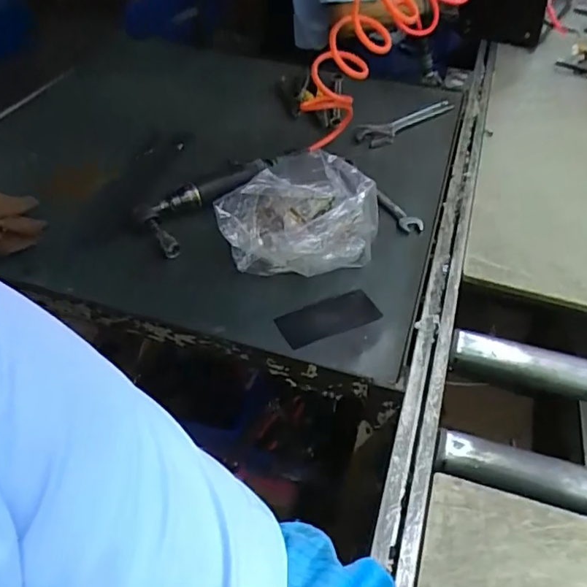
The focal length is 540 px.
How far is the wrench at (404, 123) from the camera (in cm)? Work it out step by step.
Opposite edges: (354, 139), (453, 108)
True size parallel to the image plane ~ 18.5 cm
Size in pixels = sqrt((453 - 354)**2 + (139 - 108)**2) = 104 px
Depth = focal length * true size / size in pixels = 540 * 18.5 / 104 = 96.1 cm
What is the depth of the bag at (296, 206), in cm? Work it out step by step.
Opposite edges: (214, 213), (378, 213)
True size parallel to the image plane ~ 21.2 cm
Size in pixels = 378 - 214 = 164 px
Depth = focal length * true size / size in pixels = 540 * 21.2 / 164 = 69.8 cm
